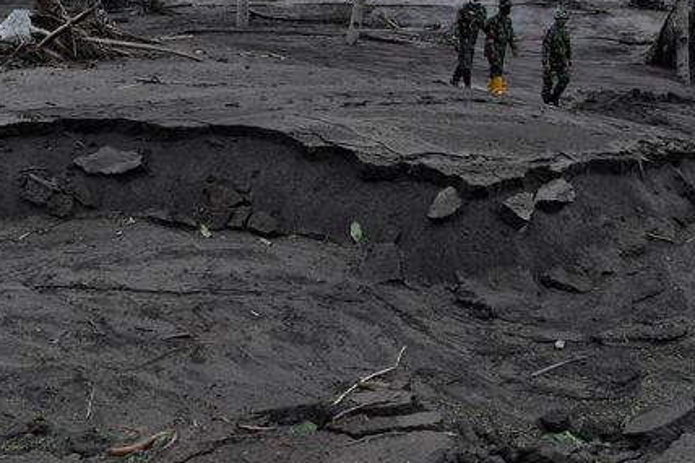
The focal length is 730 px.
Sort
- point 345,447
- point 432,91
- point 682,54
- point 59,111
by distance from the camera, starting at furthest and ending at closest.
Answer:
point 682,54 → point 432,91 → point 59,111 → point 345,447

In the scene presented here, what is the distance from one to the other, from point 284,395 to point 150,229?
8.51 ft

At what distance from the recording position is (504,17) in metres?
10.6

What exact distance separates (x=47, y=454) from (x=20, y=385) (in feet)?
2.60

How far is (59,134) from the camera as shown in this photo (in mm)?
7103

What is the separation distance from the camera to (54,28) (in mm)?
10626

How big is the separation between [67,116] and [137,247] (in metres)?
1.89

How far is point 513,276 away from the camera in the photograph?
6.16 meters

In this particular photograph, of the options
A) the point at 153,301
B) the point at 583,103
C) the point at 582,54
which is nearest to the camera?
the point at 153,301

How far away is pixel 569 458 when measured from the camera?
3.89 m

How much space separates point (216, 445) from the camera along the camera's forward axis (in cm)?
386

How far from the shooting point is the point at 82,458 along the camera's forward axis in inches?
150

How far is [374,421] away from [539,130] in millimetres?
4694

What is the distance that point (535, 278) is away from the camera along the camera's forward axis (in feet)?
20.5

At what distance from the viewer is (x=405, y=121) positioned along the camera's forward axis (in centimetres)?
761

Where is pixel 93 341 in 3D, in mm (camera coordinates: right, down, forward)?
(-1701, 739, 4912)

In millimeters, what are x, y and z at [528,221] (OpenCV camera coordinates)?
(1573, -85, 6356)

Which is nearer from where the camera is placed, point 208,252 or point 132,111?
point 208,252

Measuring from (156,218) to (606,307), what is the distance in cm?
398

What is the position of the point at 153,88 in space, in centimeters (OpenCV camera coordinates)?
(-225, -166, 850)

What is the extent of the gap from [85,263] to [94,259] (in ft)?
0.34

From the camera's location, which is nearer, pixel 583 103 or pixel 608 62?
pixel 583 103
